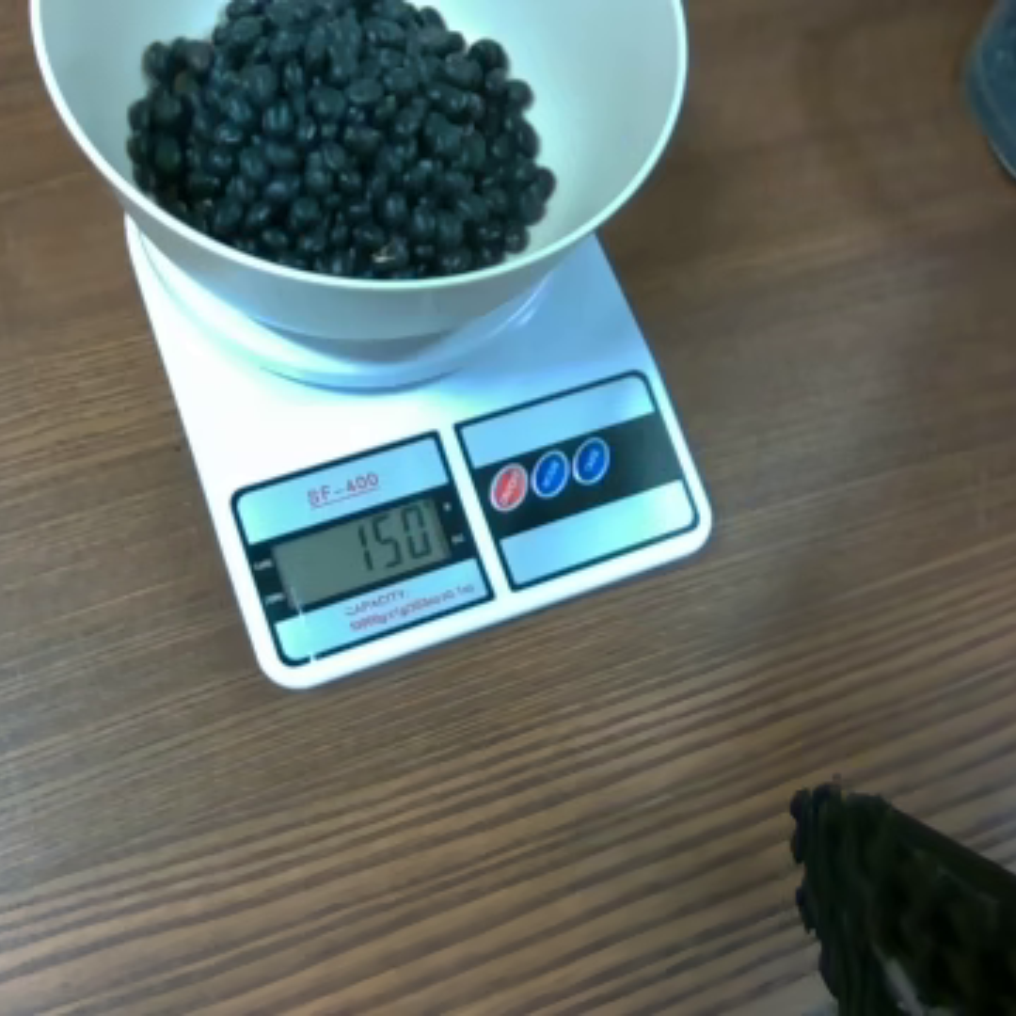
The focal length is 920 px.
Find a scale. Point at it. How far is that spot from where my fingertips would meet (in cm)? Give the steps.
Where the fingertips would meet: at (387, 834), depth: about 9.5 cm
Scale: at (447, 478), depth: about 28.6 cm
Forward = object depth - fingertip depth = 28.6 - 9.5 = 19.1 cm
Right of the fingertips: about 1.7 cm
Down from the fingertips: about -4.4 cm
Straight-line distance = sqrt(forward^2 + right^2 + down^2) = sqrt(19.1^2 + 1.7^2 + (-4.4)^2) = 19.7 cm
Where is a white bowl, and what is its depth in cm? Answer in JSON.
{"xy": [599, 52], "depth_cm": 27.5}
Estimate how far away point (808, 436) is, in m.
0.327
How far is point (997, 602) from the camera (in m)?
0.317
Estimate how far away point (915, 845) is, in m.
0.081
